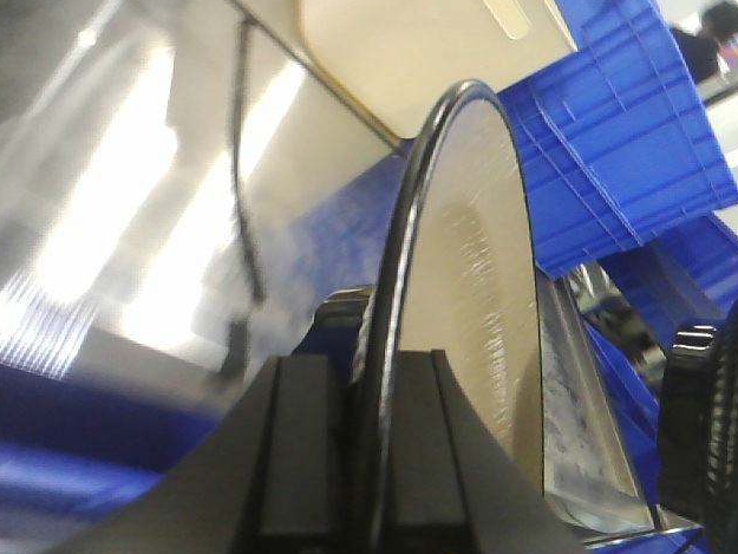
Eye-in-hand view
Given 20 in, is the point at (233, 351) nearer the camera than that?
Yes.

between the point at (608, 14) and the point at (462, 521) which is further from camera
The point at (608, 14).

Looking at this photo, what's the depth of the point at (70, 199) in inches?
11.6 in.

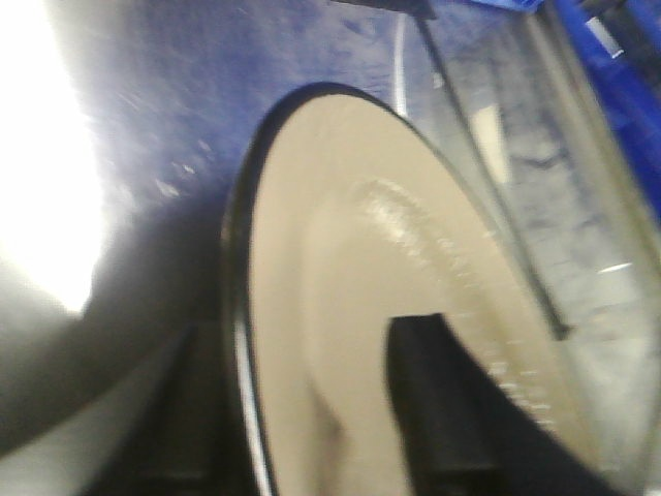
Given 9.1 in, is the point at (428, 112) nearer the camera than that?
No.

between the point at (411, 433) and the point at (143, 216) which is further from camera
The point at (143, 216).

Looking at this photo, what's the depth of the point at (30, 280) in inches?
5.5 in.

